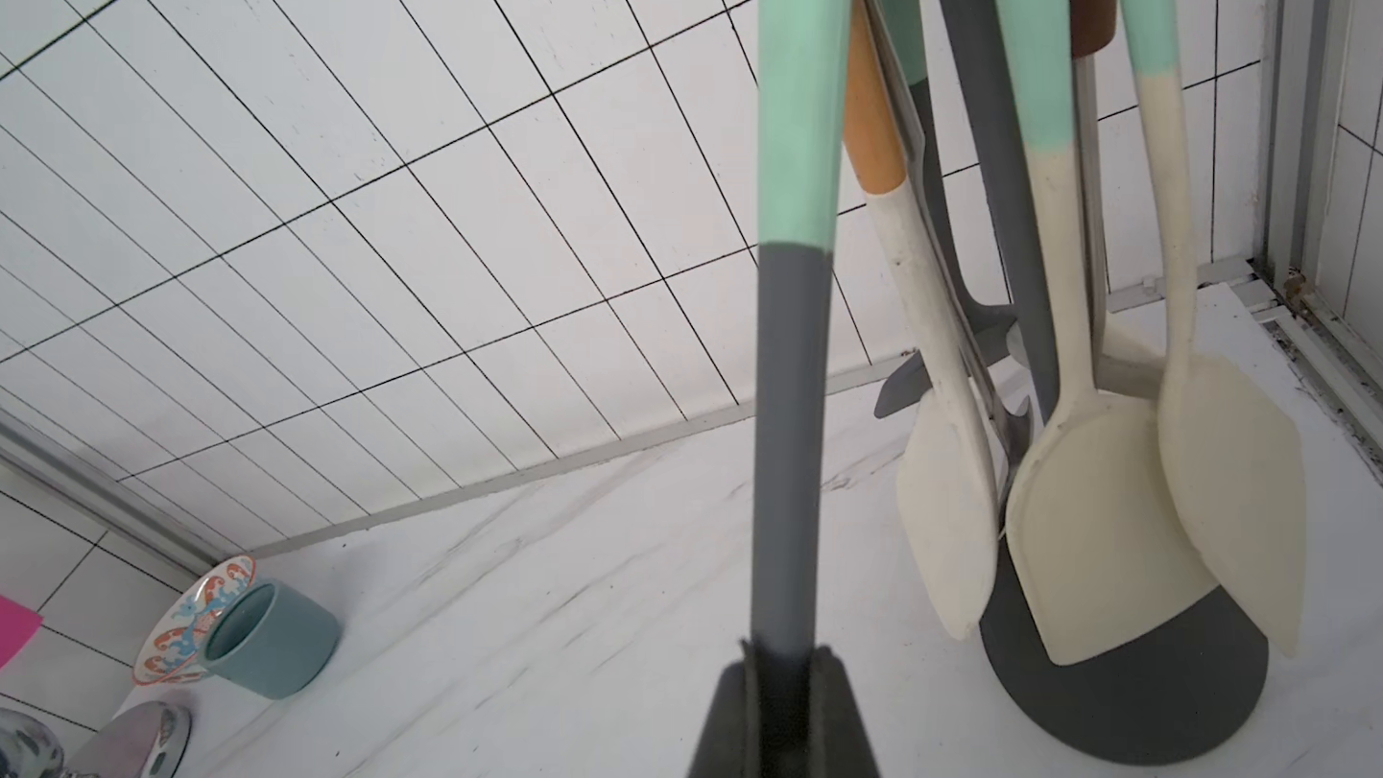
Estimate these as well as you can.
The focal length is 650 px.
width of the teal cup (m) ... 0.099
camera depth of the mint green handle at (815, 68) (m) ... 0.072
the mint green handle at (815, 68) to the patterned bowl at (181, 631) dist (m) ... 0.867
